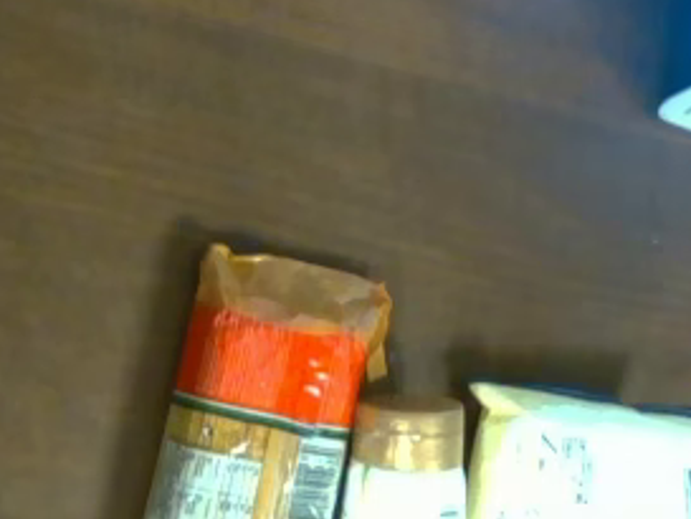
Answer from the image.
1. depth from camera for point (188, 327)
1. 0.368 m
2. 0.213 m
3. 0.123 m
1
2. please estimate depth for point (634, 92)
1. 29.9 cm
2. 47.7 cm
2
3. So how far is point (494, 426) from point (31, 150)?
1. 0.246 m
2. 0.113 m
1
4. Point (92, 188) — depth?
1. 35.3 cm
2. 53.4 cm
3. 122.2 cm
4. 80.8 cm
1
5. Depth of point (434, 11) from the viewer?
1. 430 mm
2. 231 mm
1
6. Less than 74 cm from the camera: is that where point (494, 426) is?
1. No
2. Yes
2
